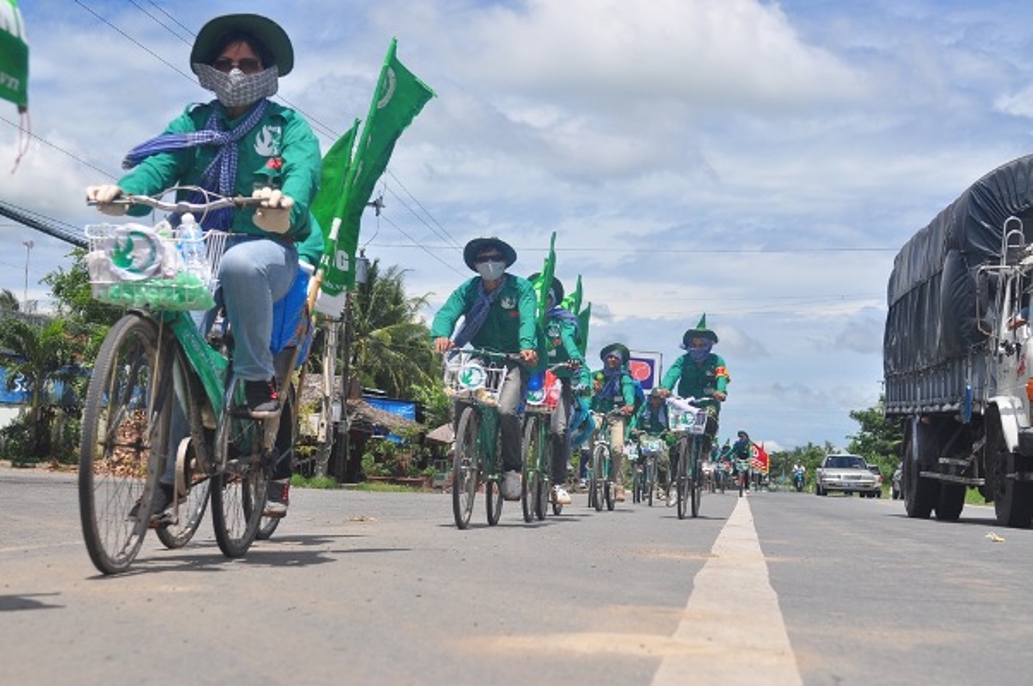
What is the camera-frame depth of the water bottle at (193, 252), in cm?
554.7
